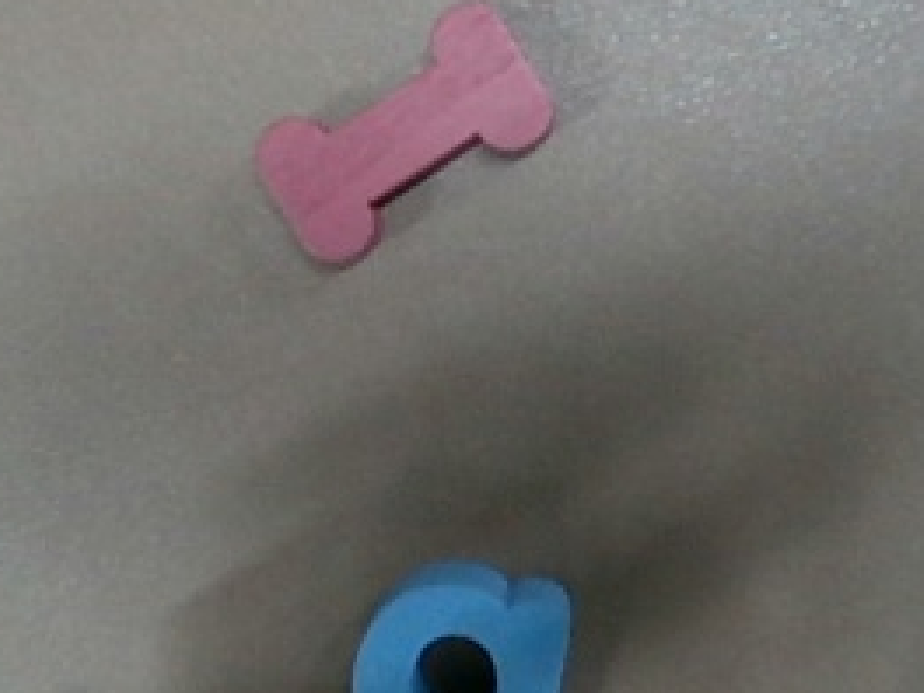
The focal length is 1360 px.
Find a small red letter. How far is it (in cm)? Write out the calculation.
Position in the image: (404, 131)
Edge pixels: (283, 215), (526, 56)
Size in the image = √((526 - 283)² + (215 - 56)²) = 290 px
Real size ≈ 3.2 cm
Distance from the camera = focal length × real size / size in the image = 1360 × 3.2 / 290 = 15.0 cm
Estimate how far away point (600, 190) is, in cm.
15.4
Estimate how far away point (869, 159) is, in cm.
15.2
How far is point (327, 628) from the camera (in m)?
0.16
